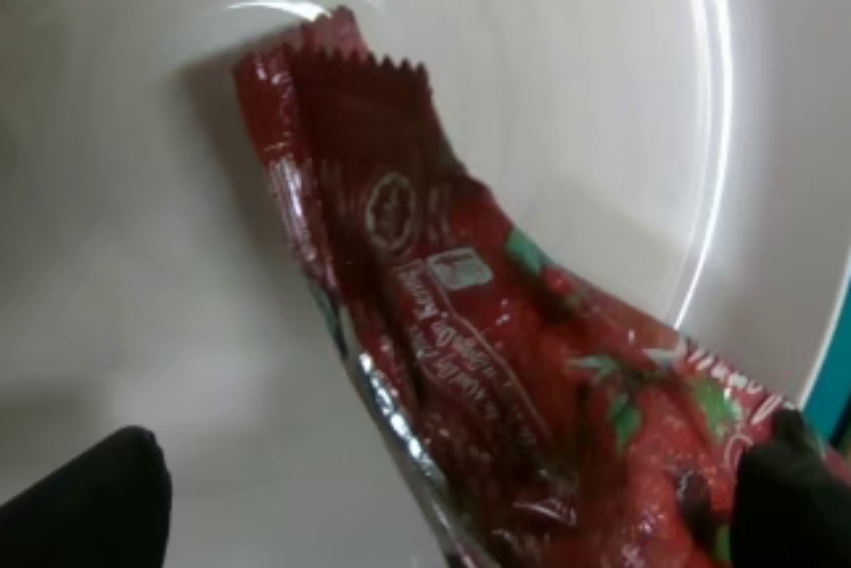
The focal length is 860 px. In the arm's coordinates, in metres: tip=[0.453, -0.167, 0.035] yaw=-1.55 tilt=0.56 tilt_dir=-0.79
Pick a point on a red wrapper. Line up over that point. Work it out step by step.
Red wrapper: at (572, 424)
Spot straight below the gripper: (426, 455)
Offset right in the picture ~ 0.015 m
Offset up in the picture ~ 0.005 m
Picture right, in the arm's axes = (cos(yaw), sin(yaw)) = (cos(-1.55), sin(-1.55)) = (0.021, -1.000)
Picture up, in the arm's axes = (-sin(yaw), cos(yaw)) = (1.000, 0.021)
Move = offset right * picture right + offset up * picture up = 0.015 * (0.021, -1.000) + 0.005 * (1.000, 0.021) = (0.005, -0.015) m
Target = tip + move = (0.453, -0.167) + (0.005, -0.015) = (0.458, -0.182) m
Length of the move = sqrt(0.005**2 + (-0.015)**2) = 0.016 m
Lined up before the move (within 0.02 m)? 0.016 < 0.02, so yes
